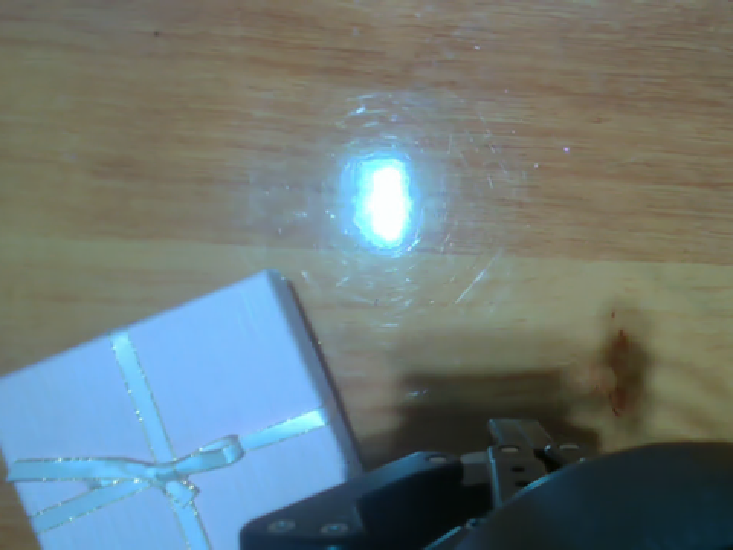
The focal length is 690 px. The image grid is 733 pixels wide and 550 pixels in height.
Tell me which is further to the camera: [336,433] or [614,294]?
[614,294]

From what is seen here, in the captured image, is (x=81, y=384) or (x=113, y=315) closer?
(x=81, y=384)

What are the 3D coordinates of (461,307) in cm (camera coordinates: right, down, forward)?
(5.6, 1.9, 40.5)

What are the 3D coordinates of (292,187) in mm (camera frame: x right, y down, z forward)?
(-44, -52, 410)

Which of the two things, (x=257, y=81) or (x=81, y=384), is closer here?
(x=81, y=384)

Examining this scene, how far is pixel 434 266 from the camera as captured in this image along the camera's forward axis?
40.6cm

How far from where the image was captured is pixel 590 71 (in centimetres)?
40.4

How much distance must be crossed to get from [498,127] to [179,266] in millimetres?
205

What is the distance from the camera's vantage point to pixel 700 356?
1.313 feet

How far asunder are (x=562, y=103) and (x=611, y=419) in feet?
0.619

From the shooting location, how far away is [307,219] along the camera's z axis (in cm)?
40.9

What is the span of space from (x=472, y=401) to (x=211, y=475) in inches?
6.03

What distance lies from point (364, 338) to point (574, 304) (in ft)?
0.414

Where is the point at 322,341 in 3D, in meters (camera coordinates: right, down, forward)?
(-0.026, 0.039, 0.409)

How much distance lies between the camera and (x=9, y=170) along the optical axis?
1.363 feet

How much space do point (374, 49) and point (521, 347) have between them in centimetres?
19.6

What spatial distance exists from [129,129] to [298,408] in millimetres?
201

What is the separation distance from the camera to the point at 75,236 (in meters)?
0.414

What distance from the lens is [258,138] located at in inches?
16.16

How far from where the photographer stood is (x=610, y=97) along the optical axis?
40.4 cm

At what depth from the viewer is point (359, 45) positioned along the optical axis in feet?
1.342
